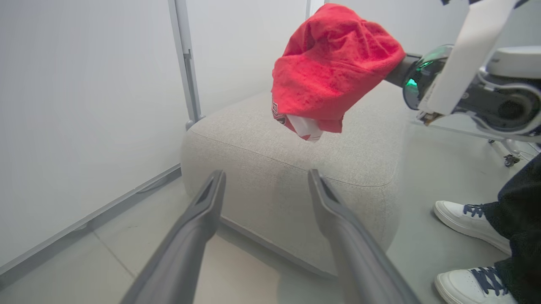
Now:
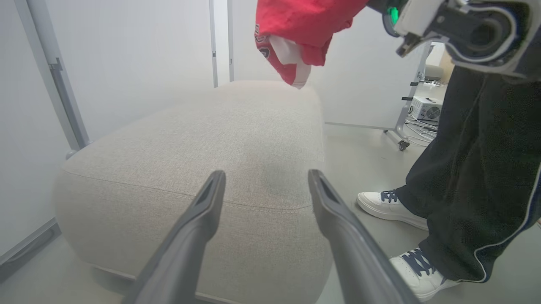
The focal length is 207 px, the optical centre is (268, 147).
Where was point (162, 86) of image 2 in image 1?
[256, 74]
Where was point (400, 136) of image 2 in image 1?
[508, 149]
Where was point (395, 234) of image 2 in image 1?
[472, 252]
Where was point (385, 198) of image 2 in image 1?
[468, 211]
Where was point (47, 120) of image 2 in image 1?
[178, 96]
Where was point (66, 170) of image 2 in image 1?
[194, 131]
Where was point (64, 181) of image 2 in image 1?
[192, 138]
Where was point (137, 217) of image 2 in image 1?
[237, 170]
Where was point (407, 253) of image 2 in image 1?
[478, 269]
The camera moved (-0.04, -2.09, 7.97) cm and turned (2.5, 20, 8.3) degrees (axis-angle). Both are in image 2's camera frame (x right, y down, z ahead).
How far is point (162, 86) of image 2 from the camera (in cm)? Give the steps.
Match in image 1: (256, 74)
Lens distortion: small
Without the rotation = (256, 74) rotated by (-2.5, -20, -8.3) degrees = (169, 86)
Shift in x = 169 - 162 = 7 px, too small to triangulate
Depth ≈ 97.6 cm
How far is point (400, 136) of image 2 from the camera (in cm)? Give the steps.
Match in image 1: (508, 149)
Lens distortion: too large to triangulate
Depth ≈ 119.6 cm
